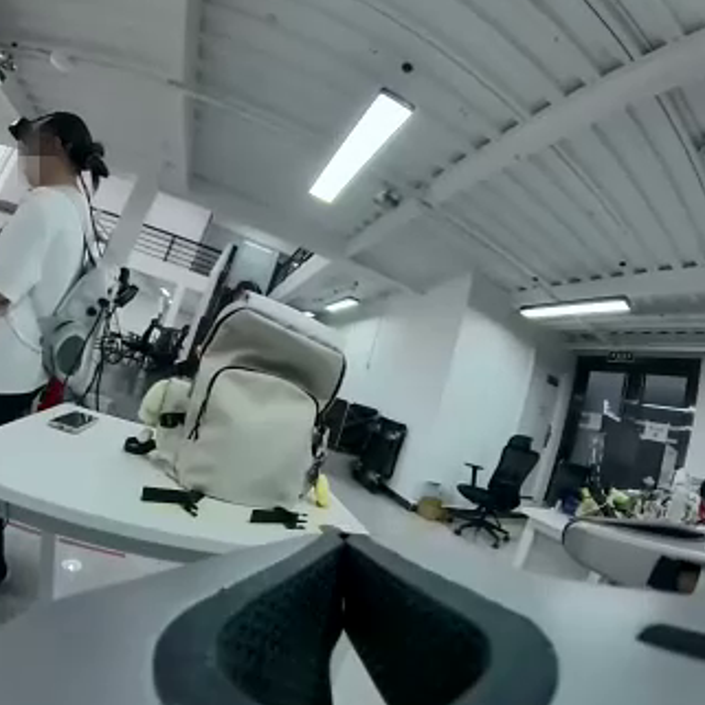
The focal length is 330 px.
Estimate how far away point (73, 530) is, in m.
0.397
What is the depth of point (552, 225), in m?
2.458
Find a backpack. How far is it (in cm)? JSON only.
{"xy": [271, 376], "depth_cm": 68.5}
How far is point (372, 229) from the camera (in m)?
3.408
